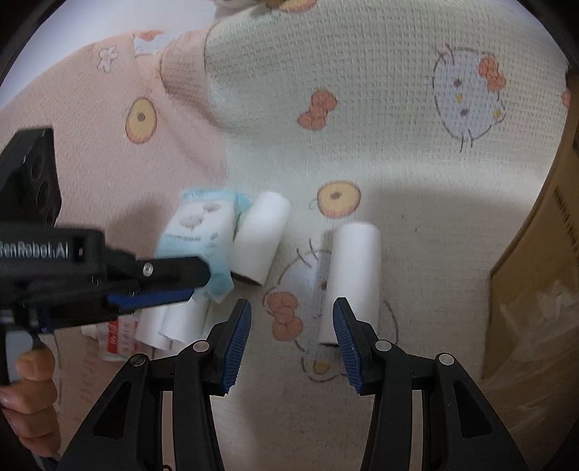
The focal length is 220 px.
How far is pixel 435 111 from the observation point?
0.171 meters

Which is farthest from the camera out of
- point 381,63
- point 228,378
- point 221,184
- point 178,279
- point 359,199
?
point 221,184

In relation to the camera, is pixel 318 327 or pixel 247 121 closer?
pixel 318 327

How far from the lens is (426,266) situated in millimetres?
165

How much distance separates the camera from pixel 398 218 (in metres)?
0.200

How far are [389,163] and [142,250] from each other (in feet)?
1.086

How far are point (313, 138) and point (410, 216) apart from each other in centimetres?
14.1

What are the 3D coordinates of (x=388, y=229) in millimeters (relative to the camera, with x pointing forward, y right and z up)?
(198, 92, 15)

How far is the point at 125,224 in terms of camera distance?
23.2cm

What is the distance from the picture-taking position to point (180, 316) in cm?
19.6

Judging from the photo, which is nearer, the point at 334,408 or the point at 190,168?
the point at 334,408

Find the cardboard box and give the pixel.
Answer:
(543, 253)

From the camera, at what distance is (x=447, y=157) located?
0.673 feet

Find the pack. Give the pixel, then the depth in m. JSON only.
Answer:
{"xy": [199, 232], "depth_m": 0.193}

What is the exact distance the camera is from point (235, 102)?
8.44 inches

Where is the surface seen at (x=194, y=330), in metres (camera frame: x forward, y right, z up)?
(0.202, -0.099, -0.087)

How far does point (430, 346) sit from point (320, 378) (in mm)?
88

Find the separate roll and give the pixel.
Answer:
(353, 279)

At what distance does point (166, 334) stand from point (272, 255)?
0.444ft

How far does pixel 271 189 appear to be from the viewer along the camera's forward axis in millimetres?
287
